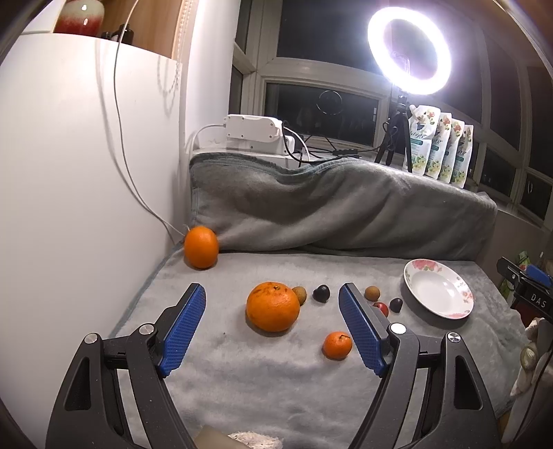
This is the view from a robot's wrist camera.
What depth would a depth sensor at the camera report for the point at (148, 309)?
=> About 0.27 m
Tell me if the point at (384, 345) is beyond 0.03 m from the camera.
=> Yes
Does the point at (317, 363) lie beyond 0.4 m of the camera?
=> No
